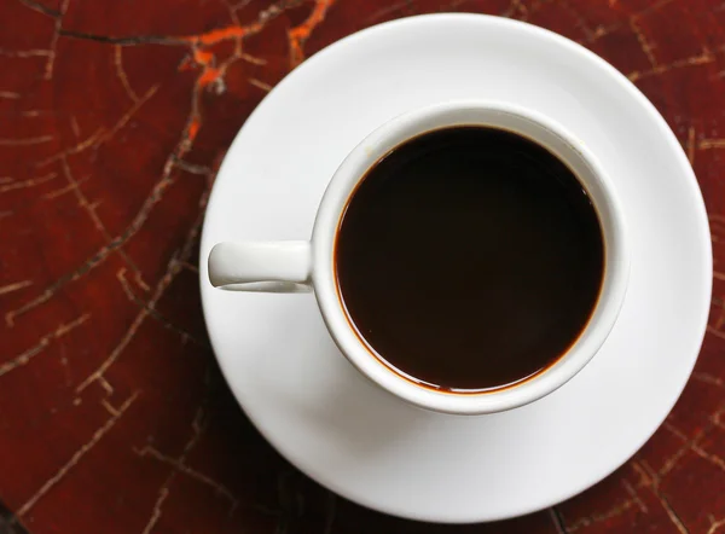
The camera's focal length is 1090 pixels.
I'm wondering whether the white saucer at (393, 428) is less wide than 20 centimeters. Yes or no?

yes

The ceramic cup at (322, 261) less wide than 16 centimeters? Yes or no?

yes

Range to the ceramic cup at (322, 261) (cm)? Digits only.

29.2

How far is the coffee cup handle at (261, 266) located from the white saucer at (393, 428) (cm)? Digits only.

8.1

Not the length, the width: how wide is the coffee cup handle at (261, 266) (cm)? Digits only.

1.3

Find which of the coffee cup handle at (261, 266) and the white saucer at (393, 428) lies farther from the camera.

white saucer

